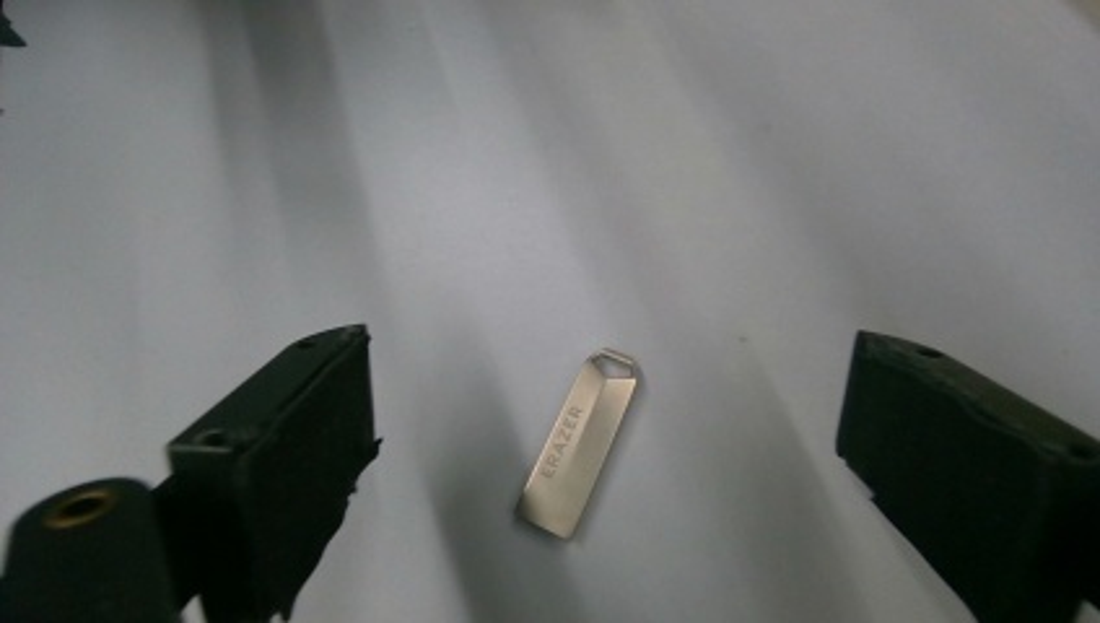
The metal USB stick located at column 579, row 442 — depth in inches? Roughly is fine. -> 5 in
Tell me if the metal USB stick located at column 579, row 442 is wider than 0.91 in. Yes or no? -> No
